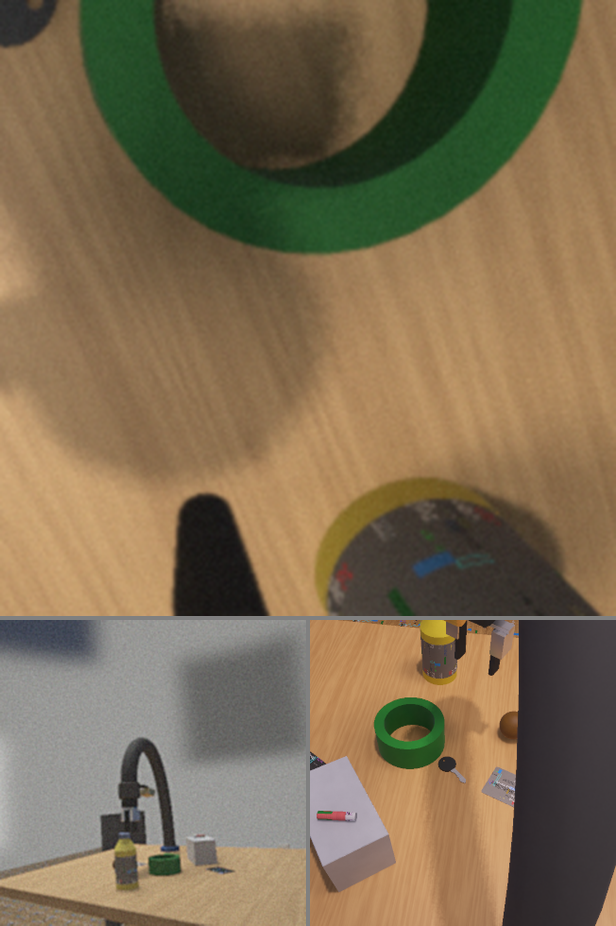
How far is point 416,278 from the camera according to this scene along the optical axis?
268 millimetres

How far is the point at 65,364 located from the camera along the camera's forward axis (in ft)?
0.808

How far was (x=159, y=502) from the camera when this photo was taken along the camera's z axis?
0.867 feet

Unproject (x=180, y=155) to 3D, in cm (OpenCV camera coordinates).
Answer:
(-2.8, -3.3, 19.4)

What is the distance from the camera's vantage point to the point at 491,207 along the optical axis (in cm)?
26.8

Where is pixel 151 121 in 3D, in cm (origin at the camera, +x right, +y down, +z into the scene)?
(-3.4, -4.0, 19.0)

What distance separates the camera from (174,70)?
0.236 m

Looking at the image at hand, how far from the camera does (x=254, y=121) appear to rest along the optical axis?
0.244 metres

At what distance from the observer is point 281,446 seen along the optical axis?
0.886 feet

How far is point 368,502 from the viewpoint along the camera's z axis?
0.276m

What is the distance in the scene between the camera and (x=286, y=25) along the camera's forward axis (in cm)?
24.1
